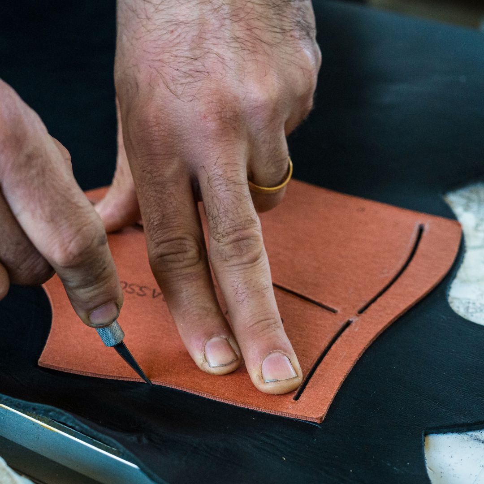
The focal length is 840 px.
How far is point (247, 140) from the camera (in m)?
0.313
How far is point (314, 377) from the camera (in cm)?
29.6
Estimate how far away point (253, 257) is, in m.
0.301
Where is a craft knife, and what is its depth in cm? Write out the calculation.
Position in the image: (118, 344)
Edge pixels: (104, 326), (149, 384)
Apparent size = sqrt((149 - 104)**2 + (384 - 326)**2) = 73 px
Real size ~ 2.5 cm
Distance = focal length * real size / apparent size = 840 * 2.5 / 73 = 28.8 cm
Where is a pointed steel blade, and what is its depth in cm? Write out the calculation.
Position in the image: (130, 360)
Edge pixels: (117, 344), (150, 384)
Apparent size = sqrt((150 - 117)**2 + (384 - 344)**2) = 52 px
Real size ~ 1.8 cm
Distance = focal length * real size / apparent size = 840 * 1.8 / 52 = 29.1 cm
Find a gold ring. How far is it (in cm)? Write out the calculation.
Position in the image: (272, 188)
Edge pixels: (255, 192), (291, 173)
Apparent size = sqrt((291 - 255)**2 + (192 - 173)**2) = 41 px
Real size ~ 1.7 cm
Distance = focal length * real size / apparent size = 840 * 1.7 / 41 = 34.8 cm
